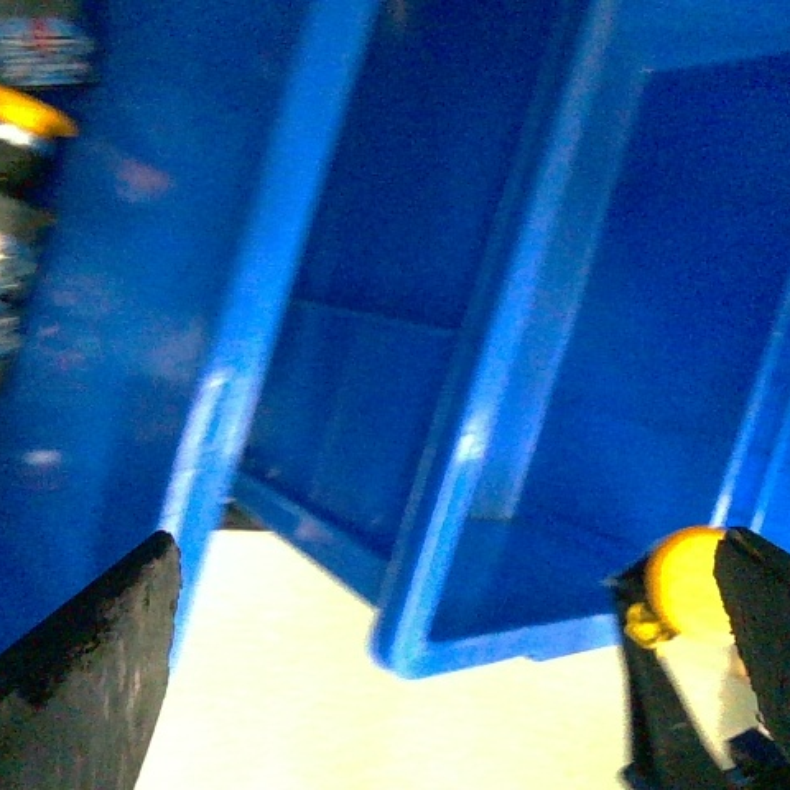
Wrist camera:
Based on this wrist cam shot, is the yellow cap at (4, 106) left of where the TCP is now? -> yep
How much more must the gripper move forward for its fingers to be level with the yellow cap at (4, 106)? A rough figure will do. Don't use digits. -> nineteen centimetres
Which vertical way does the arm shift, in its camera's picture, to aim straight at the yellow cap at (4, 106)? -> up
